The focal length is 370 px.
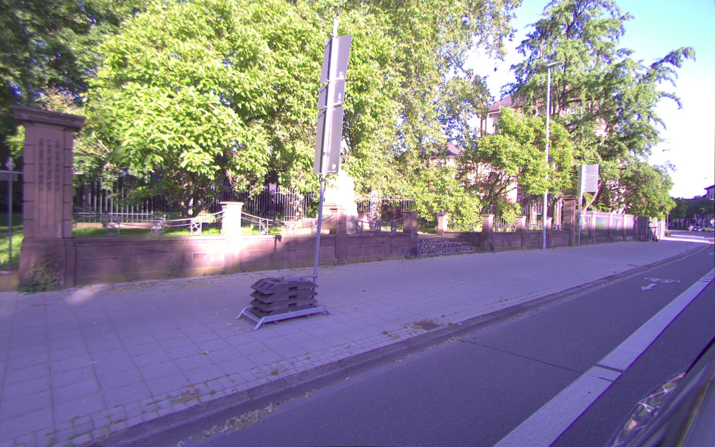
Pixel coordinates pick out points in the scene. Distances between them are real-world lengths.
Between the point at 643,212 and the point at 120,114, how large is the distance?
4226cm

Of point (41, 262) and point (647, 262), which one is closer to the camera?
point (41, 262)

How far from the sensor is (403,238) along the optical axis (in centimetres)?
1151

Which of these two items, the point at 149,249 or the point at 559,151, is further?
the point at 559,151

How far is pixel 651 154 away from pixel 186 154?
125ft

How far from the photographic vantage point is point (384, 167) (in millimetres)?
35286

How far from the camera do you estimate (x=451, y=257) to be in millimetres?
12249

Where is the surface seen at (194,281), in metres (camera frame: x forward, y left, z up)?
(6.84, 2.94, -1.11)

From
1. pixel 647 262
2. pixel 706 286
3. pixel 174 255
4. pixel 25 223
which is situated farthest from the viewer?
pixel 647 262

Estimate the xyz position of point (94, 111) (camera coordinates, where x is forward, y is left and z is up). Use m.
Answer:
(6.23, 4.35, 1.75)

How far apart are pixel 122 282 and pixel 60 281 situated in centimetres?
86

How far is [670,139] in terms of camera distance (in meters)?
31.4

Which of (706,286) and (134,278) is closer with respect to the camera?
(134,278)

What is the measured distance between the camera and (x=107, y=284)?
624 centimetres

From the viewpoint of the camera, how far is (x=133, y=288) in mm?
6143

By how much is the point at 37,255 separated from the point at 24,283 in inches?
17.1

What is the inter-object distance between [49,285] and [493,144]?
17.6 metres

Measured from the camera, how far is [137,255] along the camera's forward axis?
22.2 feet

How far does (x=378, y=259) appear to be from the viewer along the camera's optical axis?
10798mm

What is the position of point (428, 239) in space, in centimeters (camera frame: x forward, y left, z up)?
(1407, -289, -73)

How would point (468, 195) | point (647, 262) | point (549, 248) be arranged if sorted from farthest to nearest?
point (468, 195) → point (549, 248) → point (647, 262)

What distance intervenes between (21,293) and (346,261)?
21.3 ft

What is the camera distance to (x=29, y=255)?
5692mm
